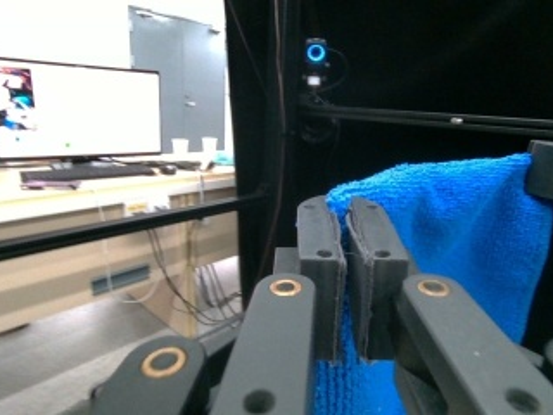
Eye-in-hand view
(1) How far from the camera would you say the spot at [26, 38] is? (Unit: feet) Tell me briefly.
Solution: Its depth is about 10ft.
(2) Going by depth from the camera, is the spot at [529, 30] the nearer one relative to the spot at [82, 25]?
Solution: yes
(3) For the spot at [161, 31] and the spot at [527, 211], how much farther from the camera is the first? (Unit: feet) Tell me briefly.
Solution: 13ft more distance.
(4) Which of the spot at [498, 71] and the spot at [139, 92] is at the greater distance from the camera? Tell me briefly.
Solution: I'd go with the spot at [139, 92].
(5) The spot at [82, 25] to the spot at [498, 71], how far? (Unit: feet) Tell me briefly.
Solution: Best guess: 11ft.
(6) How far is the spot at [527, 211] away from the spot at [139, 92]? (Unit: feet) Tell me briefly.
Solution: Roughly 6ft in a straight line.
